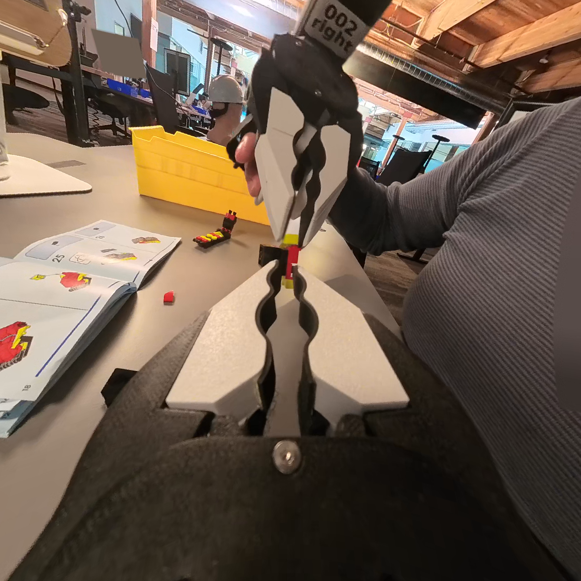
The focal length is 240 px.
Prompt: Quick one: the surface at (534, 45) nearer the lens than the yellow bin located at (188, 169)?
Response: No.

Prompt: How far into the scene is the grey table located at (204, 283), counting from the camera? Give it in cm. No need to be exact. Reply in plain English.
Response: From the viewpoint of this photo, the grey table located at (204, 283) is 28 centimetres away.

Prompt: depth from camera for the small yellow brick located at (289, 239)
Give it in cm. No need to be exact. Reply in plain English.
Response: Seen from the camera, the small yellow brick located at (289, 239) lies at a depth of 15 centimetres.

